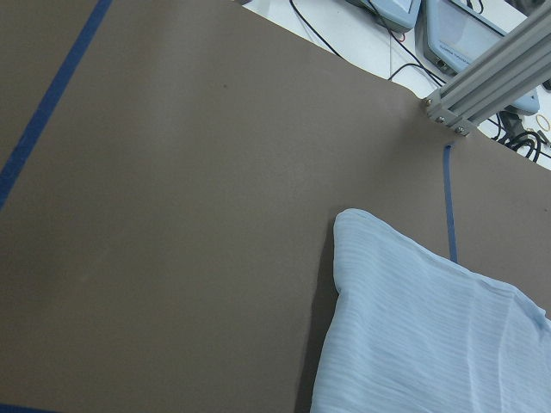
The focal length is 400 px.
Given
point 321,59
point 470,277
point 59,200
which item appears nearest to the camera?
point 59,200

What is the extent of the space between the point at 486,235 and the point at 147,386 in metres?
0.393

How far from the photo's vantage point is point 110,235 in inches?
10.76

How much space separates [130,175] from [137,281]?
8.0 cm

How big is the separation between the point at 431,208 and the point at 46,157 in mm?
366

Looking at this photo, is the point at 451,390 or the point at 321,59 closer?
the point at 451,390

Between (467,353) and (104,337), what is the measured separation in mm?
317

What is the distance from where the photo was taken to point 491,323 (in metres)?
0.406

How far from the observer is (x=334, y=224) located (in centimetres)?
36.4

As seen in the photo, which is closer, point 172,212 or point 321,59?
point 172,212

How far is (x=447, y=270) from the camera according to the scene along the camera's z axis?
0.408 m

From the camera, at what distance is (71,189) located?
0.273 metres

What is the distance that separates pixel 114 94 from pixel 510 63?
0.385 m

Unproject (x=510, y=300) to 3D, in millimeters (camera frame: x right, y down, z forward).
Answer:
(255, 100, 433)

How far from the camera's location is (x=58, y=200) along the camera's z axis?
0.267 m

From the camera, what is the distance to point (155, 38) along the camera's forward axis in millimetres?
357

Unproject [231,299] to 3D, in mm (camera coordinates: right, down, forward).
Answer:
(-33, 67, 293)

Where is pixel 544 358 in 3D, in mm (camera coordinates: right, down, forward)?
(283, 158, 420)

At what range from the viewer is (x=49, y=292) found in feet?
0.800

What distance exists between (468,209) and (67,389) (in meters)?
0.428

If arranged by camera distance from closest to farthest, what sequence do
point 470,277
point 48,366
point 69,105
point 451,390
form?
point 48,366
point 69,105
point 451,390
point 470,277

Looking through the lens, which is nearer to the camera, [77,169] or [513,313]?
[77,169]

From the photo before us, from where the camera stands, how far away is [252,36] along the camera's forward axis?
415 mm
